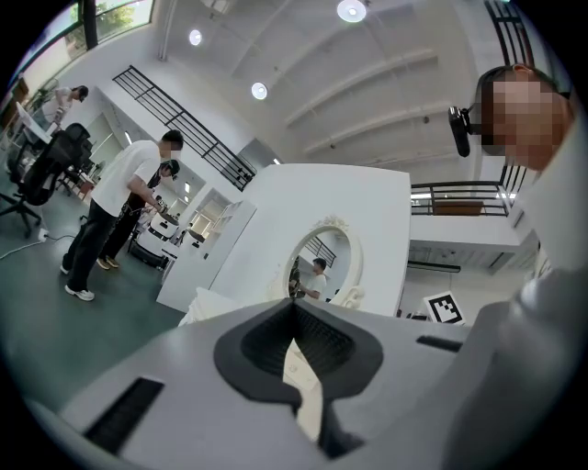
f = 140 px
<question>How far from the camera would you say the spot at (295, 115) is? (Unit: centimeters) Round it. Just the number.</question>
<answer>420</answer>
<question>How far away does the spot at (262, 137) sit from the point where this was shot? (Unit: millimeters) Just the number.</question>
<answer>4408</answer>
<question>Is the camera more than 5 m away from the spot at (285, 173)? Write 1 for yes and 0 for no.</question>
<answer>0</answer>
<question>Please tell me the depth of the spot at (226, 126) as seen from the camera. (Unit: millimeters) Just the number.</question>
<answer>3580</answer>
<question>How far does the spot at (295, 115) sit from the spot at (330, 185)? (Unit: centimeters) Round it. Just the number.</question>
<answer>484</answer>
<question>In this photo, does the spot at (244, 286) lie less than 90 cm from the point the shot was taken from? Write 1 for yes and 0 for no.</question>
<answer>0</answer>
